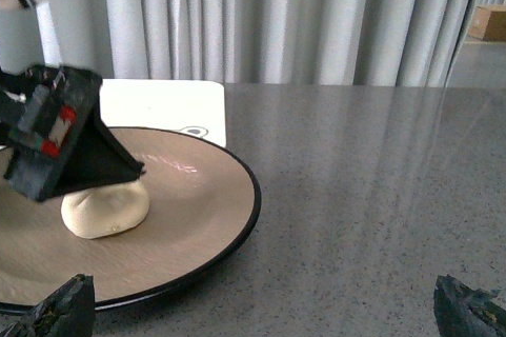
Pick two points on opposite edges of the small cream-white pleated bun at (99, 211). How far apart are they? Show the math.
Actual span ≈ 5.8 cm
Endpoints: (63, 219), (149, 202)
Span in pixels = √((149 - 63)² + (219 - 202)²) = 88 px
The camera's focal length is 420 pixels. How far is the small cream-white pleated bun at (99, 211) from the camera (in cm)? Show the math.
Depth = focal length × actual span / span in pixels = 420 × 5.8 / 88 = 27.7 cm
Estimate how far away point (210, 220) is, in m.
0.287
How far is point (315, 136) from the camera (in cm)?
51.6
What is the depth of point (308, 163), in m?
0.447
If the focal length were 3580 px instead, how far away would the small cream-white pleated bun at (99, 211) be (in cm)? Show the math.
Depth = focal length × actual span / span in pixels = 3580 × 5.8 / 88 = 236.0 cm
